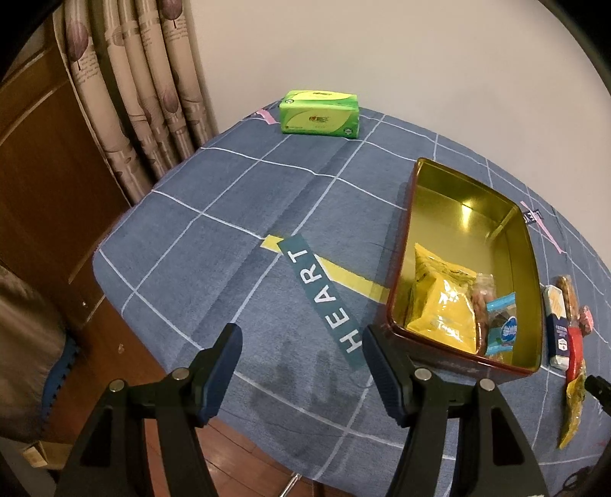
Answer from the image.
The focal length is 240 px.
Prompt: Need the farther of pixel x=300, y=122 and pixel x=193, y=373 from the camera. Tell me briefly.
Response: Looks like pixel x=300, y=122.

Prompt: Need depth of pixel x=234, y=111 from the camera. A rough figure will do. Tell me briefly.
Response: It's roughly 644 mm from the lens.

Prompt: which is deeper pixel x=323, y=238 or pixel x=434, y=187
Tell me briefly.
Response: My answer is pixel x=434, y=187.

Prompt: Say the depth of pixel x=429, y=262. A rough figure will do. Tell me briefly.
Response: The camera is 182 mm from pixel x=429, y=262.

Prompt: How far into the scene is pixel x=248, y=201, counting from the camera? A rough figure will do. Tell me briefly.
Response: Approximately 277 mm.

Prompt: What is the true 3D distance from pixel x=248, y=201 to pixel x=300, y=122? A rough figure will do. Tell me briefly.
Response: About 188 mm apart.

